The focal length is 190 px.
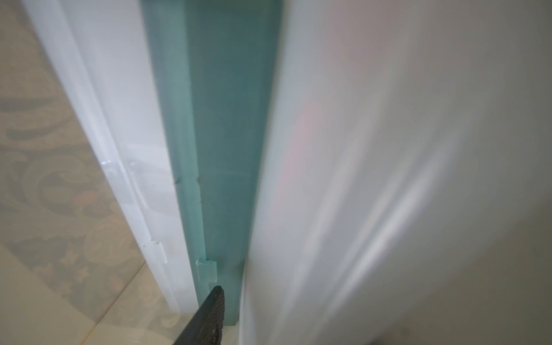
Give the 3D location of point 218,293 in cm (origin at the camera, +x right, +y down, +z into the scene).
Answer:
(-2.2, 4.7, 8.5)

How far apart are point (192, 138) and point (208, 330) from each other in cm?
6.3

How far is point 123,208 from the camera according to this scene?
0.233 feet

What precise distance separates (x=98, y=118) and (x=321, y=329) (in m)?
0.10

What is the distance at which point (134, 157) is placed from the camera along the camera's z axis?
0.06m

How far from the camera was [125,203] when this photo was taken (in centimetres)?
6.9

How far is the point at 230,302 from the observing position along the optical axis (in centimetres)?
11.3

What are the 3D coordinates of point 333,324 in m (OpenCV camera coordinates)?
(0.022, 0.047, 0.067)

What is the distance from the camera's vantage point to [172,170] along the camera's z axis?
0.06 meters

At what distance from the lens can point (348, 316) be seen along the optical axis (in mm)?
67

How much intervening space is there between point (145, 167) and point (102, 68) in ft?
0.08

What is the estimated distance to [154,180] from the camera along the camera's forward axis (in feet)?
0.21

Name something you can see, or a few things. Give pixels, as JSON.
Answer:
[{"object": "pencil case", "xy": [220, 119]}]

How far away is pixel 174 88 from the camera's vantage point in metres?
0.05
